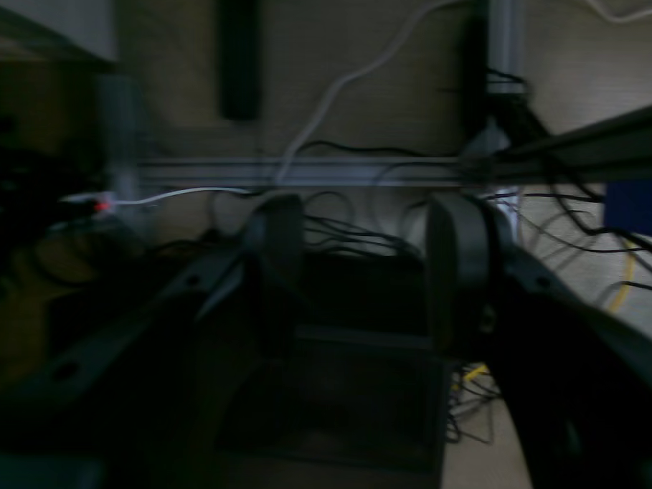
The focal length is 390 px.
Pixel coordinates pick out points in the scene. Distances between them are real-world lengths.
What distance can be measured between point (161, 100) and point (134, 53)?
12.3 cm

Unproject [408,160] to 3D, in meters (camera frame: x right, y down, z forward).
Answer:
(0.186, -0.187, 0.851)

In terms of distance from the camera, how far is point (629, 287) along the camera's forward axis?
845mm

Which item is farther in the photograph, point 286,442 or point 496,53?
point 496,53

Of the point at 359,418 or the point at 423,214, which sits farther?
the point at 423,214

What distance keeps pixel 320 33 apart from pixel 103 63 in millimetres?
488

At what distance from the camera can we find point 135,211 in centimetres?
93.6

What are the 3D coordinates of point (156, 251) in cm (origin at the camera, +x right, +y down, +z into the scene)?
(-40.6, 1.7, 100.4)

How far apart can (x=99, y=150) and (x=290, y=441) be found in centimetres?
79.0

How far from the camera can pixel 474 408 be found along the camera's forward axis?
0.882 m

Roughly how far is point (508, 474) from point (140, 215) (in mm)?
1081

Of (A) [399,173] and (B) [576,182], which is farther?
(A) [399,173]

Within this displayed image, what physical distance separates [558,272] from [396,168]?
18.17 inches

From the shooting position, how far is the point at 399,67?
2.736 feet

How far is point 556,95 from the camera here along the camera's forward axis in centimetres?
82.4

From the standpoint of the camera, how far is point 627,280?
840 mm

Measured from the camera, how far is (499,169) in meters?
0.717

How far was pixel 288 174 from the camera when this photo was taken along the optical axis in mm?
903

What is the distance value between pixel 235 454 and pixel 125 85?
81.0 cm

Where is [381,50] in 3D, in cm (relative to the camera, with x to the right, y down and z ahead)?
(12.4, -42.2, 83.7)

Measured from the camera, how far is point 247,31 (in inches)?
35.12
